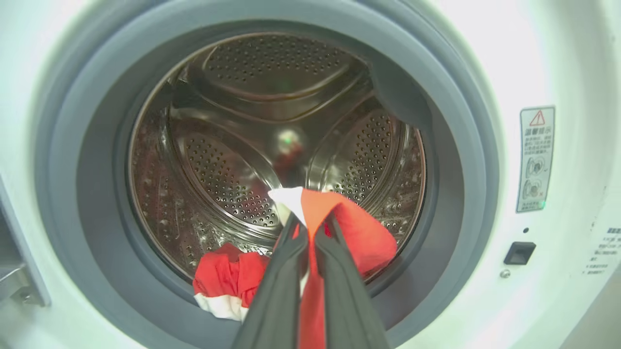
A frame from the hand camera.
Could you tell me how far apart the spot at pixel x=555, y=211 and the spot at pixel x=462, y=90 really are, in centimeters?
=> It comes to 12.1cm.
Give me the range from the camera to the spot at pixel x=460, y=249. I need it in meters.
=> 0.177m or so.
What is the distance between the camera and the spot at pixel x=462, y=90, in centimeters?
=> Estimated at 12.8cm.
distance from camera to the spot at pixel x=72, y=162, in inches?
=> It's about 5.6in away.
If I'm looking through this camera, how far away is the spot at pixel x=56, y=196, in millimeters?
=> It's about 146mm away.
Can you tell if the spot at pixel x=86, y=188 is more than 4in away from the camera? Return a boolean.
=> True
